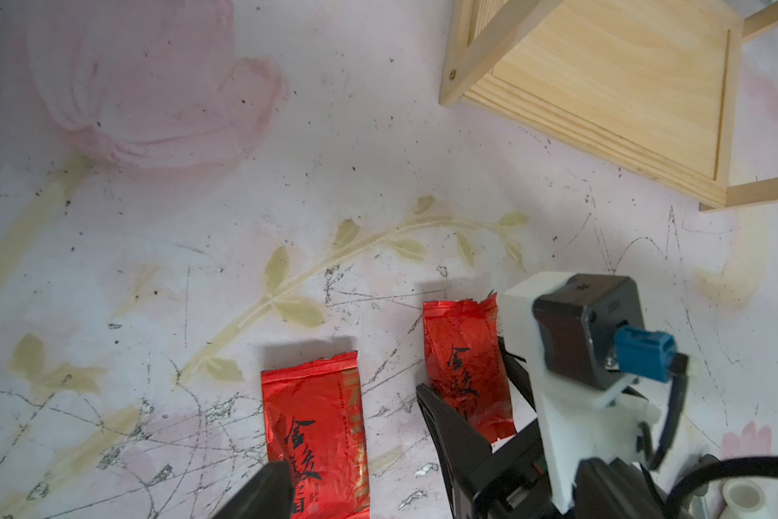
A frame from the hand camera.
In this wrist-cam shot, is the red packet near (312, 393) on the left or the right side of the fingers?
Left.

How far to go forward till I'm level with the red packet near (312, 393)?
Approx. 3.8 inches.

